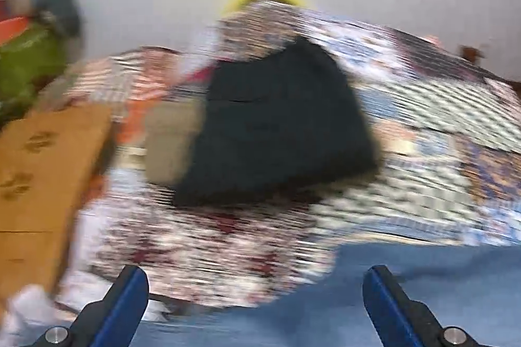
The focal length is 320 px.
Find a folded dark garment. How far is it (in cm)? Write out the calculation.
Pixel: (280, 131)
Edge pixels: (193, 140), (357, 99)
Span in pixels = √((357 − 193)² + (140 − 99)²) = 169 px
True span ≈ 20.7 cm
Distance = focal length × true span ÷ span in pixels = 320 × 20.7 ÷ 169 = 39.2 cm
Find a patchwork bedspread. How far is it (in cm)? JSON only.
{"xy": [437, 141], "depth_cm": 37.7}
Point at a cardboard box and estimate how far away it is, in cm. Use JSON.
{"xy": [18, 204], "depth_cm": 45.6}
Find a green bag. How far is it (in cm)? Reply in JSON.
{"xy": [8, 78], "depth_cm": 96.0}
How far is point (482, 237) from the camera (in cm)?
28.1
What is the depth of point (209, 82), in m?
0.44
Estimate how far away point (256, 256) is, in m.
0.33
